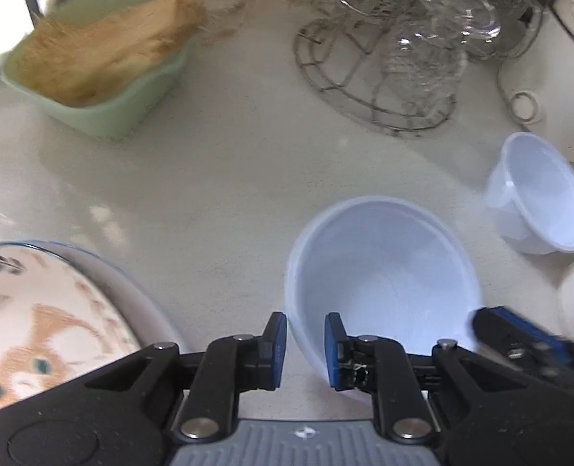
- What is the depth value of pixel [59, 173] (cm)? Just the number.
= 22.4
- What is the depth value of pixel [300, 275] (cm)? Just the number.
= 17.8
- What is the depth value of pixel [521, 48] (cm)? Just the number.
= 30.4
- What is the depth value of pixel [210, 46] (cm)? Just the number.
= 29.5
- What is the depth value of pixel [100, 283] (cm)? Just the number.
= 17.4
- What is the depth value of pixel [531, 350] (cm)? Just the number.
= 13.5
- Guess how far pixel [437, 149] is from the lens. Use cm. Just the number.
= 29.7
